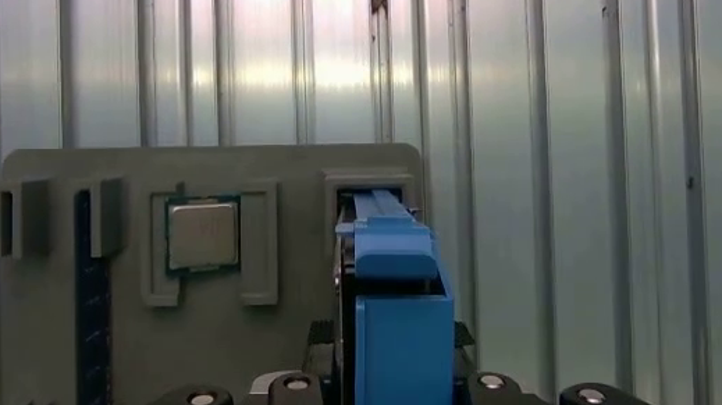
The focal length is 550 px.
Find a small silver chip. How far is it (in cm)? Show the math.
Pixel: (202, 227)
Edges: (169, 236), (237, 236)
Apparent size = 237 - 169 = 68 px
True size ≈ 3.2 cm
Depth = focal length · true size / apparent size = 550 · 3.2 / 68 = 25.9 cm
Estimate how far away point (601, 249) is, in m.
0.283
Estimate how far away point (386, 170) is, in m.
0.268
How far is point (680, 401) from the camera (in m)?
0.281
